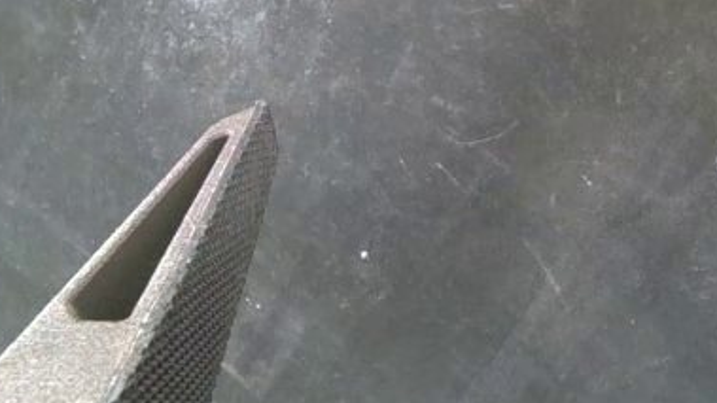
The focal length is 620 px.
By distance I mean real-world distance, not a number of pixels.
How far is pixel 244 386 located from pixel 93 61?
0.611 ft

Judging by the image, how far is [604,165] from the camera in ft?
0.791

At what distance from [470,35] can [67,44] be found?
8.69 inches

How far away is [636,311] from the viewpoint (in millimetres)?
241

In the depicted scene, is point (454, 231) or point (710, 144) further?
point (454, 231)

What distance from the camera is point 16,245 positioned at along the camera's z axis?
0.373 m

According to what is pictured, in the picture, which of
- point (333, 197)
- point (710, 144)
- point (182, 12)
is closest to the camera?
point (710, 144)

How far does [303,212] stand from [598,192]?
137 mm

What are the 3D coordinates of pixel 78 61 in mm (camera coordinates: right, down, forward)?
(-146, -75, 346)

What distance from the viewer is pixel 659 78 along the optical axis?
229 millimetres

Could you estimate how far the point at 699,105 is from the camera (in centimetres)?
22.4

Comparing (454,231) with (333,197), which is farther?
(333,197)

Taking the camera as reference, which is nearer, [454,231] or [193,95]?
[454,231]

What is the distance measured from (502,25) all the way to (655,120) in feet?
0.248

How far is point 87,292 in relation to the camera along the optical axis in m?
0.095

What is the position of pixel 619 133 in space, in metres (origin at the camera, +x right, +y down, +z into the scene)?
(0.107, -0.028, 0.237)

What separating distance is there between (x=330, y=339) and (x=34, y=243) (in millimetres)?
181

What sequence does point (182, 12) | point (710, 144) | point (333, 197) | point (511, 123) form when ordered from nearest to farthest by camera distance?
point (710, 144)
point (511, 123)
point (333, 197)
point (182, 12)

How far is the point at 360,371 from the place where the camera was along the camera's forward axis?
0.965ft

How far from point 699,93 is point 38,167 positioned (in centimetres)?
33.6

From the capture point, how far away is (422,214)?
27.6 centimetres

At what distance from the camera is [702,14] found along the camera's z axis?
0.723ft

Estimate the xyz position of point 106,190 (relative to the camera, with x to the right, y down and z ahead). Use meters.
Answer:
(-0.130, -0.007, 0.345)
